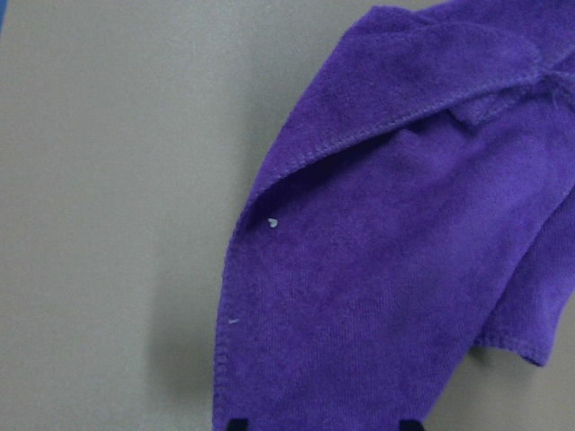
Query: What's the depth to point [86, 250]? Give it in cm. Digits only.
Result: 17.8
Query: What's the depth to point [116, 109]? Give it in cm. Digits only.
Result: 18.7
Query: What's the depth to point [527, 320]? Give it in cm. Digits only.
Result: 17.4
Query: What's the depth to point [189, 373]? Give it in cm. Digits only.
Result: 17.5
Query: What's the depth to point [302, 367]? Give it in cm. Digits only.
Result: 17.3
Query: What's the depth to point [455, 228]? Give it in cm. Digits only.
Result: 17.8
